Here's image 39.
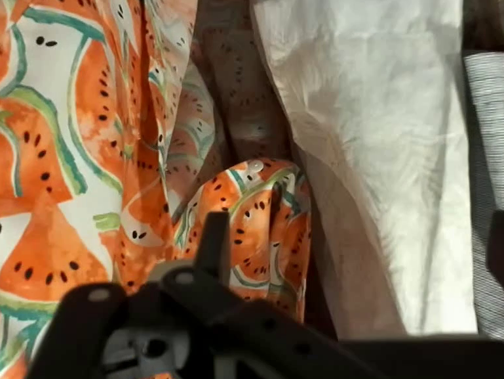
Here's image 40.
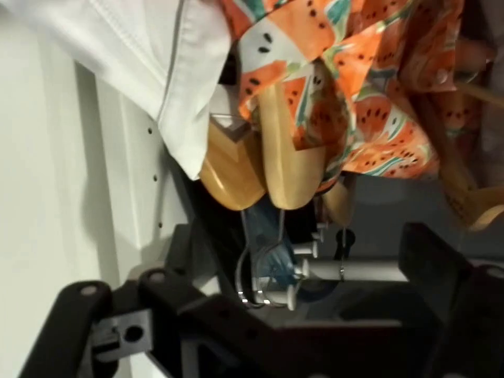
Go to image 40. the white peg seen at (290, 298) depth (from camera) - 0.330 m.
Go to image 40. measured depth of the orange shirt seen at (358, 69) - 0.297 m.
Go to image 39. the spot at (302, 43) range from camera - 0.304 m.
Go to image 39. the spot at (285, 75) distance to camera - 0.320 m.
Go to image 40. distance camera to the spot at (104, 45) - 0.184 m.
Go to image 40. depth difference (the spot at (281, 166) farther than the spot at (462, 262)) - 0.154 m.
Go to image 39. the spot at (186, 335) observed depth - 0.114 m.
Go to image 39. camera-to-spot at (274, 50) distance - 0.319 m.
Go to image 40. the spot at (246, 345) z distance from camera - 0.080 m.
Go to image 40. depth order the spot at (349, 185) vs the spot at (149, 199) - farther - The spot at (349, 185).
